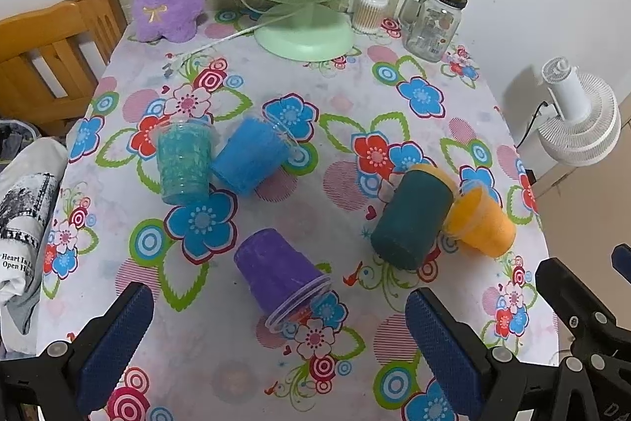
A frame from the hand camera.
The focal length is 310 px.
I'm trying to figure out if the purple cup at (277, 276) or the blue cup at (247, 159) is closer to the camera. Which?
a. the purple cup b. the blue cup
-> a
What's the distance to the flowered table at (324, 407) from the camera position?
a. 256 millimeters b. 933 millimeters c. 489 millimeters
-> a
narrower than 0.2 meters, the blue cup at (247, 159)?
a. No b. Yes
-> b
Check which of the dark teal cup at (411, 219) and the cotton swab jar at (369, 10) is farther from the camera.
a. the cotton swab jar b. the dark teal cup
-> a
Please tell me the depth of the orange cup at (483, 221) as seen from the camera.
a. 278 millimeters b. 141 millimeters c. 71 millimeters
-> a
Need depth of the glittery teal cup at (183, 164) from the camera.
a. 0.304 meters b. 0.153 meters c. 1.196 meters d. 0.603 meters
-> a
